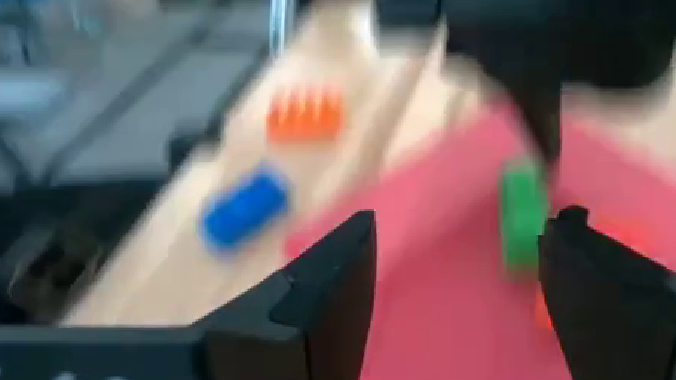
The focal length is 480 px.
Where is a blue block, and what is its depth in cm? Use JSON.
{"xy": [254, 202], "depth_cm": 35.7}
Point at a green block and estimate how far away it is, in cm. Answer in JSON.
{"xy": [526, 208], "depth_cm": 28.0}
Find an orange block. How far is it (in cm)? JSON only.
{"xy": [305, 115], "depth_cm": 42.7}
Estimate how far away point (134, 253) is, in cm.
37.2
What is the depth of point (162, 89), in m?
2.338
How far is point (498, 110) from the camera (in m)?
0.303
